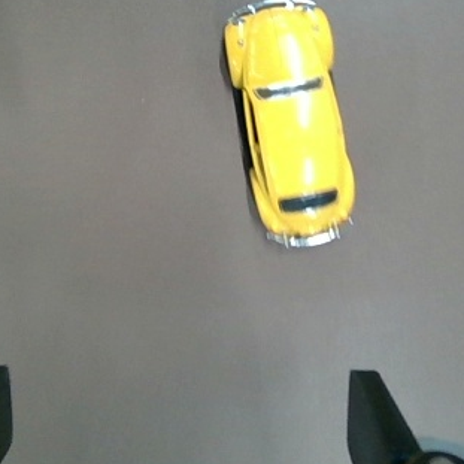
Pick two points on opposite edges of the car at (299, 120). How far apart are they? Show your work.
Actual span ~ 4.0 cm
Edge pixels: (246, 129), (338, 114)
Apparent span = sqrt((338 - 246)**2 + (129 - 114)**2) = 93 px
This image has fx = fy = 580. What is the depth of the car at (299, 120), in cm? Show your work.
Depth = focal length * actual span / apparent span = 580 * 4.0 / 93 = 24.9 cm
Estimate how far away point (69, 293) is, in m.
0.286
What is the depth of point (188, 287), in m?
0.286
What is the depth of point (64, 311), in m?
0.287
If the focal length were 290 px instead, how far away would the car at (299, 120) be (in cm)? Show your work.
Depth = focal length * actual span / apparent span = 290 * 4.0 / 93 = 12.5 cm
